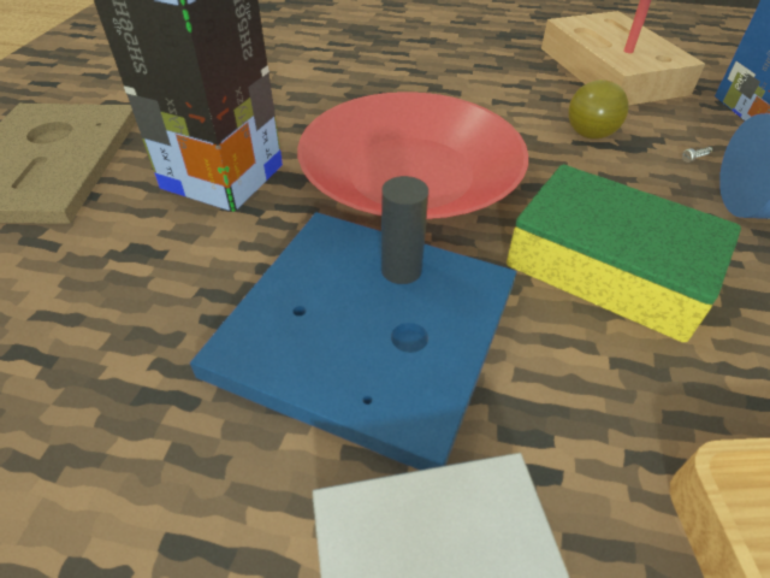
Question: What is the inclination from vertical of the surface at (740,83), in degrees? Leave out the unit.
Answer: 0

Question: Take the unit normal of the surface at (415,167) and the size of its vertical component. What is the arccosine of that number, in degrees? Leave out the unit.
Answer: 0

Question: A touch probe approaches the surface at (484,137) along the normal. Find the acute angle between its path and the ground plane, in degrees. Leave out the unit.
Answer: 54

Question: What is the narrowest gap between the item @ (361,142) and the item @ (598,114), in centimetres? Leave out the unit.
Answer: 5

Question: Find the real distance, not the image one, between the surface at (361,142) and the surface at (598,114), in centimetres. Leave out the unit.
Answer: 17

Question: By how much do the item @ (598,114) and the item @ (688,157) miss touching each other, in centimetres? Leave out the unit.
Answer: 5

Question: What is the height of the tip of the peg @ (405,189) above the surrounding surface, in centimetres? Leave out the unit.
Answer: 5

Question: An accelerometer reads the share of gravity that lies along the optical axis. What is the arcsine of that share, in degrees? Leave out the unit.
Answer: 47

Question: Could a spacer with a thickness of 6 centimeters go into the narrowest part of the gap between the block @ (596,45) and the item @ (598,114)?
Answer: no

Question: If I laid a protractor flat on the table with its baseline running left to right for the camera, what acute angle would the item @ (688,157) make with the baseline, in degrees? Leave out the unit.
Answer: 23

